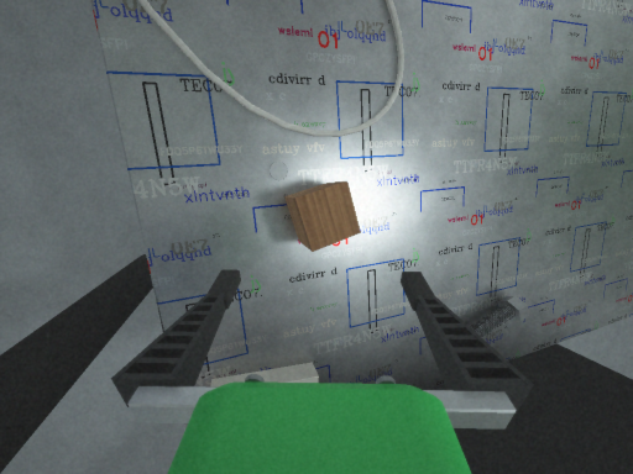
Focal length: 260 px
1. How far into the scene is the bolt at (501, 315), counting from the camera, in cm? Reply in plain English.
The camera is 36.8 cm from the bolt at (501, 315).
2. How far into the scene is the cube at (323, 215), counting from the camera, in cm? Reply in plain English.
The camera is 22.9 cm from the cube at (323, 215).
3. How far into the scene is the spot at pixel (129, 142), counting from the camera, in cm? Reply in plain English.
The camera is 21.9 cm from the spot at pixel (129, 142).
4. How far into the scene is the coin at (278, 170), counting from the camera, in cm? Reply in plain English.
The camera is 25.8 cm from the coin at (278, 170).
5. How far into the scene is the spot at pixel (336, 21), counting from the camera, in cm? Reply in plain English.
The camera is 25.3 cm from the spot at pixel (336, 21).
6. How far into the scene is the spot at pixel (103, 267), counting from the camera, in cm? Reply in plain English.
The camera is 77.3 cm from the spot at pixel (103, 267).
7. Give the depth of the spot at pixel (513, 473) relative to the camera. (in cm) Reply in plain English.
Roughly 46.7 cm from the viewpoint.
8. If I'm looking through this camera, how far away is the spot at pixel (280, 12), in cm? Reply in plain English.
Depth: 23.6 cm.
